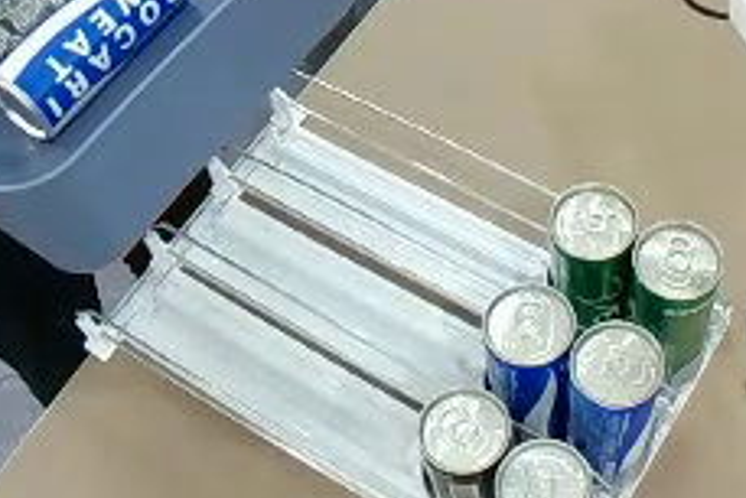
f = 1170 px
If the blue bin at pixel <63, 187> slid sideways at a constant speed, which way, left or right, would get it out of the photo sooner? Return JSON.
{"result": "left"}
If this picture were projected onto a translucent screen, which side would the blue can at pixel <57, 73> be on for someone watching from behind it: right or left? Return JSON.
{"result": "right"}
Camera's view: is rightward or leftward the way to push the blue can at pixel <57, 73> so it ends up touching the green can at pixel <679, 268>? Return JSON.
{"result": "rightward"}
